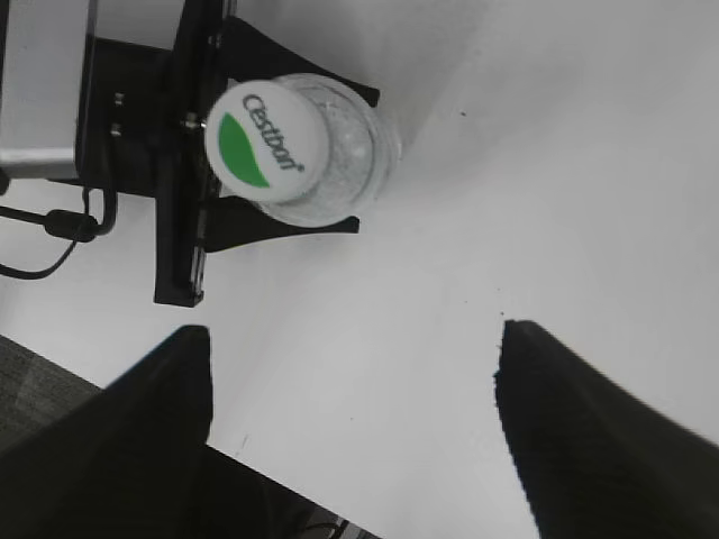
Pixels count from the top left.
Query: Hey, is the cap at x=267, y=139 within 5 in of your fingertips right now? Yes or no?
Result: Yes
